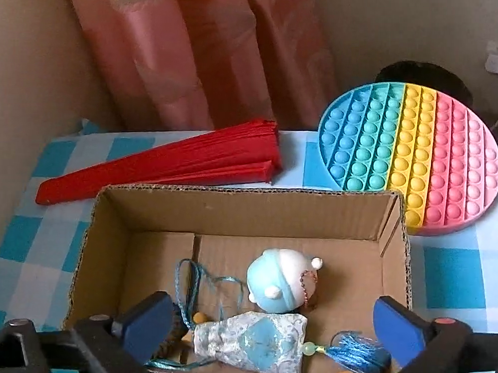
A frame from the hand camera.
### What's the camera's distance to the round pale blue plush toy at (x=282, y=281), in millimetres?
242 millimetres

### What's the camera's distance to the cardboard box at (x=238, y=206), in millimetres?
271 millimetres

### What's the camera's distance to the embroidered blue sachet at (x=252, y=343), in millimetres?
238 millimetres

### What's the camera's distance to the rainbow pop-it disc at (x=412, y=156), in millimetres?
335 millimetres

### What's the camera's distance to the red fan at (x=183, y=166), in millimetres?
345 millimetres

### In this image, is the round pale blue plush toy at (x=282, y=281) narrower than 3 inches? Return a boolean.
True

